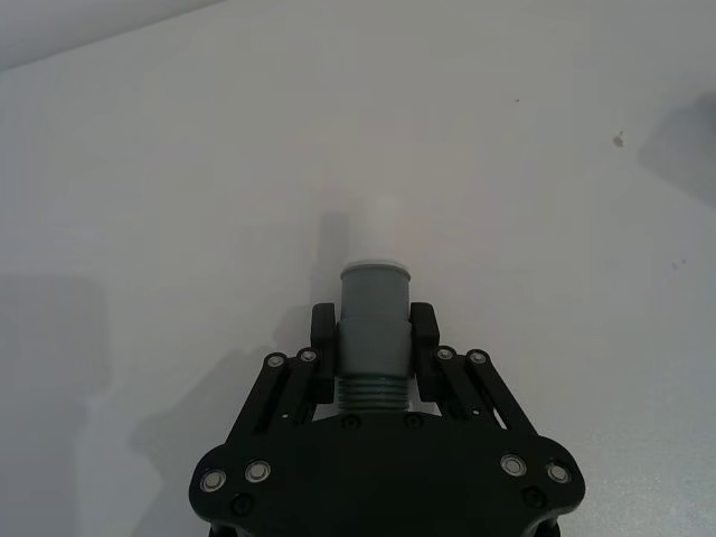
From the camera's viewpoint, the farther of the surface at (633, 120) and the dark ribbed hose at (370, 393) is the surface at (633, 120).
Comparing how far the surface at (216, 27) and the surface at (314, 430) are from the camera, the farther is the surface at (216, 27).
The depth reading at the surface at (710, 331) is 17 centimetres.
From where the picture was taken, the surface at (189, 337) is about 17 centimetres away.
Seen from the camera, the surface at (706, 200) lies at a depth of 19 centimetres.
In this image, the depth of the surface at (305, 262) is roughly 18 centimetres.
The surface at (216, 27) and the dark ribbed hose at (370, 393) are 20 centimetres apart.
